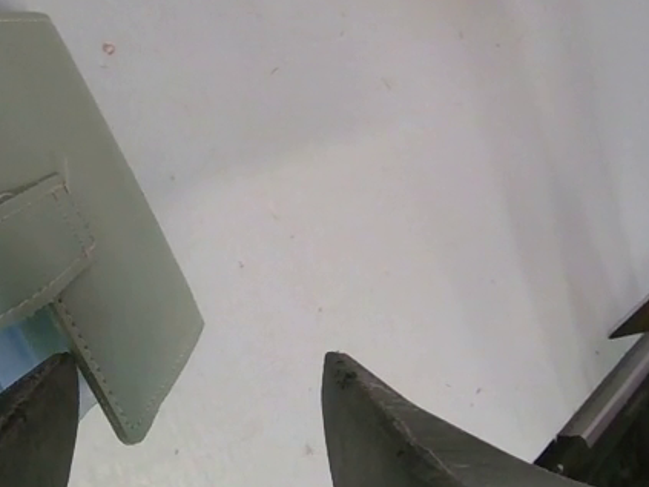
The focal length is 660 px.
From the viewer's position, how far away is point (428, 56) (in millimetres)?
349

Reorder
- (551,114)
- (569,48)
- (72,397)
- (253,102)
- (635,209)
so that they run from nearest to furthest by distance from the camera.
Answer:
(72,397) < (253,102) < (551,114) < (569,48) < (635,209)

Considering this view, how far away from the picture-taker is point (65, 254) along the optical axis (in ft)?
0.46

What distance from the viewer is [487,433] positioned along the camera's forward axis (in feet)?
1.12

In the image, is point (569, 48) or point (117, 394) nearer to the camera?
point (117, 394)

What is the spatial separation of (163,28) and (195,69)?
0.02m

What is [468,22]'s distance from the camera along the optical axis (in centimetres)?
38.1

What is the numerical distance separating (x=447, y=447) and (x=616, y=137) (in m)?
0.46

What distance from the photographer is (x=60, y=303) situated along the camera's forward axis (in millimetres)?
135

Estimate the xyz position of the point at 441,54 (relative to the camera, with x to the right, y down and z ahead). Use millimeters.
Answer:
(57, -95, 357)

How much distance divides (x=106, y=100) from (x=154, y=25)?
0.04m

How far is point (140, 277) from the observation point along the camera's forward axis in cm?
17.3

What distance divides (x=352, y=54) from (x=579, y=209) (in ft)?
0.69

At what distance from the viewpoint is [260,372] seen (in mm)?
240

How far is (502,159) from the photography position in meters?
0.39

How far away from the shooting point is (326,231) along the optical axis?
277 millimetres

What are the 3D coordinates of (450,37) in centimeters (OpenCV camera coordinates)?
(6.2, -10.6, 36.5)

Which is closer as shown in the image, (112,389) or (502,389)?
(112,389)

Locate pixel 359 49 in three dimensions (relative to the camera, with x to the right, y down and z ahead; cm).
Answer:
(1.4, -8.6, 30.9)

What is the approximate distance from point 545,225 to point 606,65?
0.16 m

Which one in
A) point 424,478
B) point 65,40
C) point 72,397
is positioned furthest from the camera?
point 65,40

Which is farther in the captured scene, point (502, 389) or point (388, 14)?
point (502, 389)

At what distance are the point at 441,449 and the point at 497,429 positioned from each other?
0.895 ft
